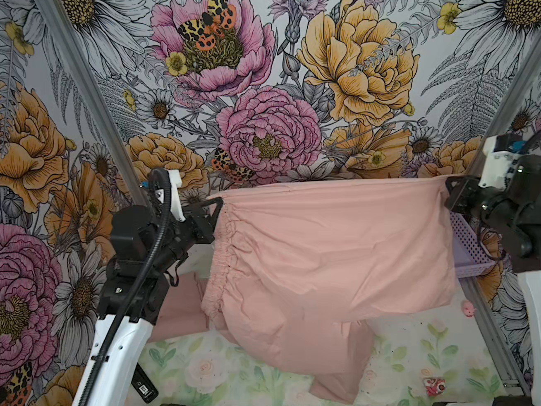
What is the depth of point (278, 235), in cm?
63.7
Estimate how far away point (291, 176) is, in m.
1.127
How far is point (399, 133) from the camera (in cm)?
100.9
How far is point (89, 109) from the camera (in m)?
0.896
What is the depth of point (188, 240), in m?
0.554
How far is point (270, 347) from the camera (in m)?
0.703
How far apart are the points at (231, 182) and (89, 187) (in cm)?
44.4
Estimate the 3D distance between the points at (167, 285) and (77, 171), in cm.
57.2
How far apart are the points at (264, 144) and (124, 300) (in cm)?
73.5
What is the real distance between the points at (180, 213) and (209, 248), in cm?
61.7
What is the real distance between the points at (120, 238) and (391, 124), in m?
0.868
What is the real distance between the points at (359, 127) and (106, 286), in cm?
84.8
